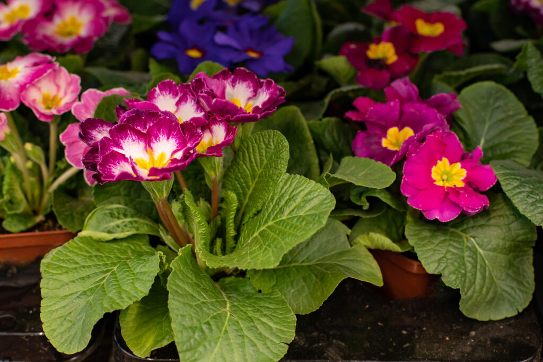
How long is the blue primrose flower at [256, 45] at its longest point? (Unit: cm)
A ruler laid along the blue primrose flower at [256, 45] would read about 6.0 cm.
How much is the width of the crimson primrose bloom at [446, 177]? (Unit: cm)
The true width of the crimson primrose bloom at [446, 177] is 5.4 cm.
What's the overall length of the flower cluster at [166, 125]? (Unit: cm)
The span of the flower cluster at [166, 125] along its longest direction is 11.9 cm.
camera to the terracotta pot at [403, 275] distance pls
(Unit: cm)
From the look of it, the terracotta pot at [403, 275] is 48.9 cm from the camera.
